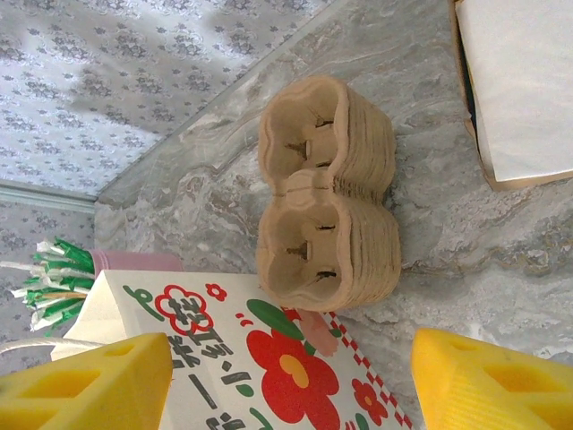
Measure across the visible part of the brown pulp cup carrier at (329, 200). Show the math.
Real span ≈ 20.5 cm
Edges: (329, 77), (329, 311)
Span in pixels = 311 - 77 = 234 px
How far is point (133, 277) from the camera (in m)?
0.273
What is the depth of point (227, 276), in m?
0.354
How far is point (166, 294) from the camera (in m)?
0.279
